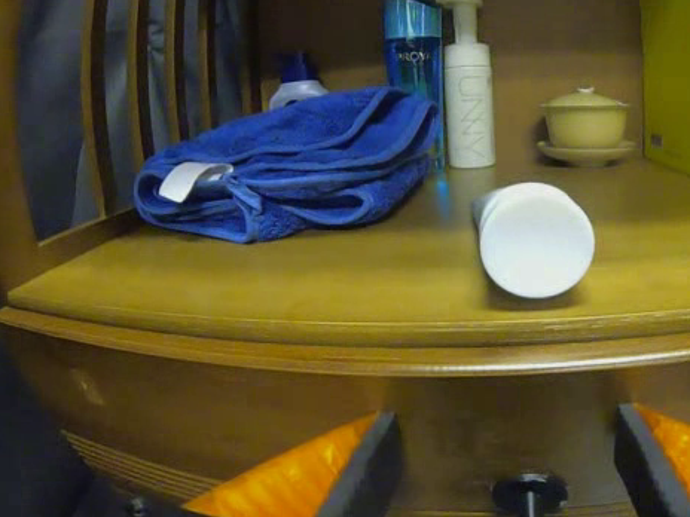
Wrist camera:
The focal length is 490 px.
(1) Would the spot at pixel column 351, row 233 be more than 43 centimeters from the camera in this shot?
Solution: No
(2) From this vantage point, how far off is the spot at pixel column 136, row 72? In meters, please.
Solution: 0.322 meters
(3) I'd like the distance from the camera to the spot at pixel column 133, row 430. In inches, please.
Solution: 8.0 inches
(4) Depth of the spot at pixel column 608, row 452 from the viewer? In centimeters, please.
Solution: 13.3 centimeters
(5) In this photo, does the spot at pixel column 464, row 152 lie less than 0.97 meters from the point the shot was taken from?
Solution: Yes
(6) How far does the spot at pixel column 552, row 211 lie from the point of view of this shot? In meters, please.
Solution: 0.138 meters
